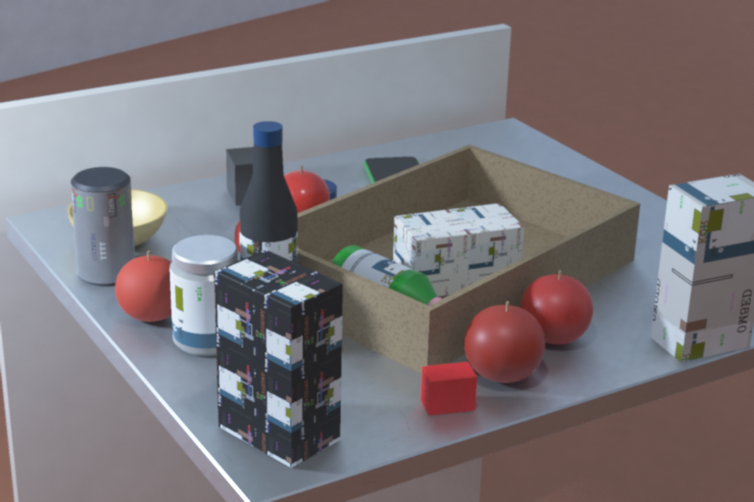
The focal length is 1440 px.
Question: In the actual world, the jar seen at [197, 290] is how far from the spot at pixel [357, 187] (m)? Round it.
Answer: 0.5 m

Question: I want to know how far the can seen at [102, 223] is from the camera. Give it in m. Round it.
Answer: 1.6 m

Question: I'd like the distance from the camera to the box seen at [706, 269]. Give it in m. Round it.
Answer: 1.5 m

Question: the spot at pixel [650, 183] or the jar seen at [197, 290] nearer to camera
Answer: the jar seen at [197, 290]

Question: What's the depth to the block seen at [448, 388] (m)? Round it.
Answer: 1.4 m

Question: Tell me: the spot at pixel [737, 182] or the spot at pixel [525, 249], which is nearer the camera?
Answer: the spot at pixel [737, 182]

